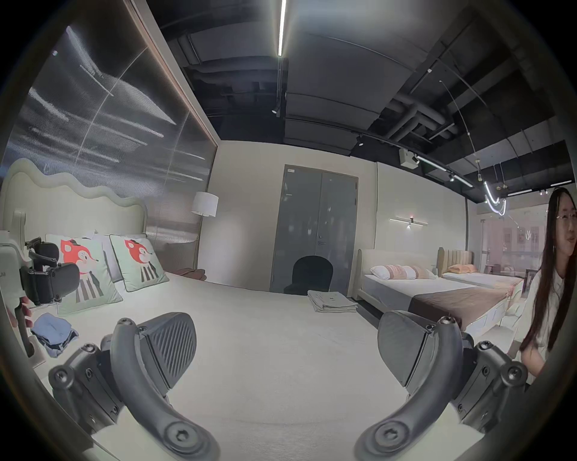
measured depth of pixel (350, 376): 0.42 metres
farther-by pixel (346, 228) vs pixel (370, 90): 1.62 metres
pixel (245, 228) distance from viewpoint: 2.90 metres
spatial distance pixel (350, 376) to pixel (179, 278): 1.37 metres
depth reading for pixel (364, 262): 2.77 metres
spatial distance pixel (387, 173) to pixel (370, 90): 2.09 metres
sensor-to-pixel (179, 278) distance: 1.21 metres
3D dist pixel (364, 262) to pixel (245, 228): 2.16 metres
